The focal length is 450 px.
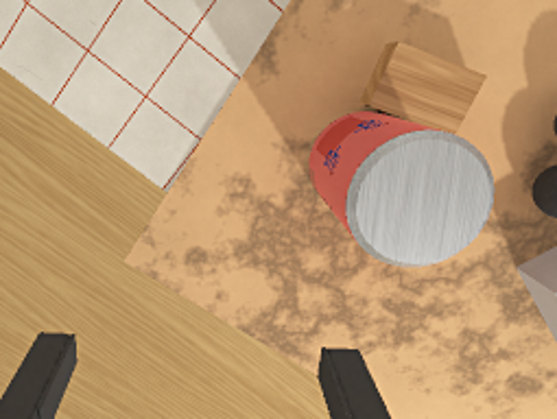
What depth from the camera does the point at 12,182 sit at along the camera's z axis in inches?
41.62

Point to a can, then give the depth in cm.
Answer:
(403,186), 24.6 cm

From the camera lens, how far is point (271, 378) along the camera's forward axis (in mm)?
1327

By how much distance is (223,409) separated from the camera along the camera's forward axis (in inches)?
52.74

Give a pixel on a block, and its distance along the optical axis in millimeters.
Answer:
[422, 88], 321 millimeters

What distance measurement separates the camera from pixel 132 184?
1.104 m

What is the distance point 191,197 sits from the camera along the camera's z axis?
0.344 metres

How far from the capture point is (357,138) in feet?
0.898

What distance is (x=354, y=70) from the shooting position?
1.095ft

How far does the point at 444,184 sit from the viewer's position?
24.8 cm

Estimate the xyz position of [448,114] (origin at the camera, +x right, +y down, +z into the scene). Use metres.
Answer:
(0.108, -0.063, 0.329)
